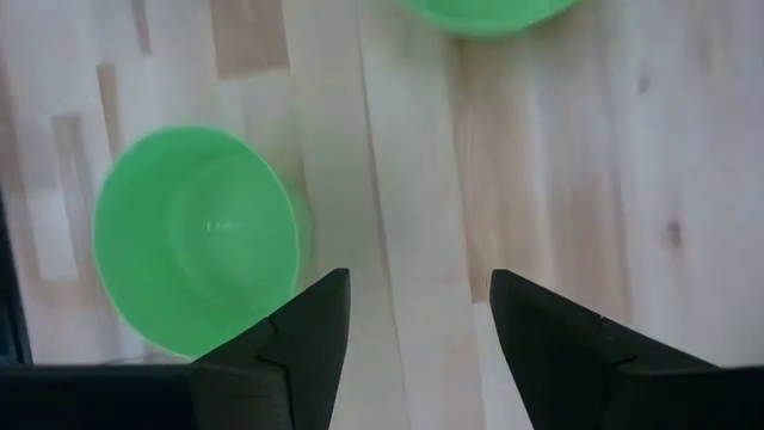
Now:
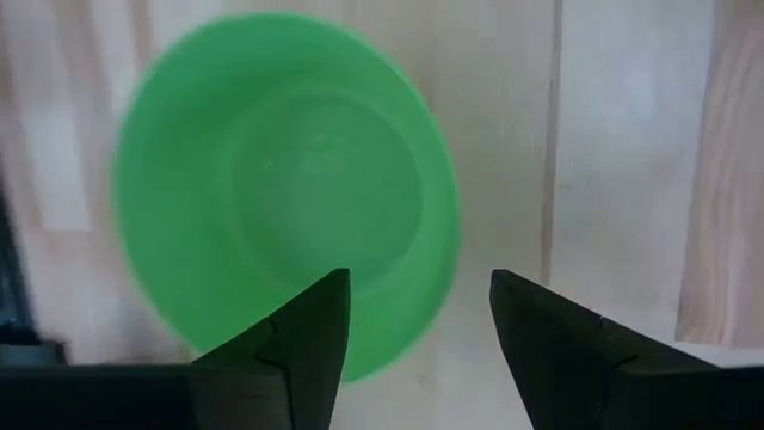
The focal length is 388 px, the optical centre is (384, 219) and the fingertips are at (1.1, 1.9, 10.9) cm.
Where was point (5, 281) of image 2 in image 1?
[6, 325]
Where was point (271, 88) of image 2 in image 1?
[198, 167]
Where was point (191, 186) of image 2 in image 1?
[150, 236]
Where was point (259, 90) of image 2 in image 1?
[190, 169]
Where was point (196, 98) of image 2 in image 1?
[148, 177]
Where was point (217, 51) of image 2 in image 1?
[159, 148]
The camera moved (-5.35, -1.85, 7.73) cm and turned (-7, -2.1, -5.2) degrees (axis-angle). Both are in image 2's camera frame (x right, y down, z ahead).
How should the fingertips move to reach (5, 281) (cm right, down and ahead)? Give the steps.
Same point in image 1: (6, 325)
Lens distortion: small
Corrected for the turn = (6, 325) rotated by (7, 2.1, 5.2) degrees = (34, 241)
Disparity in y = 241 - 281 = -40 px
Pixels from centre = 241 - 219 = 22 px
Depth = (focal length · move down - pixels from centre · move ahead) / disparity = (388 · (-1.85) - 22 · 7.73) / (-40) = (-717.8 - 170.06) / (-40) = -887.86 / (-40) = 22.2 cm
Right of the camera ≈ -22.0 cm
Down from the camera ≈ 3.6 cm
Offset = (right, down, depth) - fingertips = (-22.0, 3.6, 22.2) - (1.1, 1.9, 10.9) = (-23.1, 1.7, 11.3) cm
Between the fingers? no
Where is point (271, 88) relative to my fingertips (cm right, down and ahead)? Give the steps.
Same point in image 1: (198, 167)
Lens distortion: small
Corrected for the turn = (198, 167) rotated by (7, 2.1, 5.2) degrees = (218, 103)
Disparity in x = 218 - 271 = -53 px
Pixels from centre = 218 - 384 = -166 px
Depth = (focal length · move right - pixels from centre · move ahead) / disparity = (388 · (-5.35) - (-166) · 7.73) / (-53) = (-2075.8 - (-1283.18)) / (-53) = -792.62 / (-53) = 15.0 cm
Right of the camera = (x - centre x) · depth / focal length = (271 - 384) · 15.0 / 388 = -4.4 cm
Down from the camera = (y - centre y) · depth / focal length = (88 - 219) · 15.0 / 388 = -5.1 cm
Offset = (right, down, depth) - fingertips = (-4.4, -5.1, 15.0) - (1.1, 1.9, 10.9) = (-5.5, -7.0, 4.1) cm
Between the fingers? no
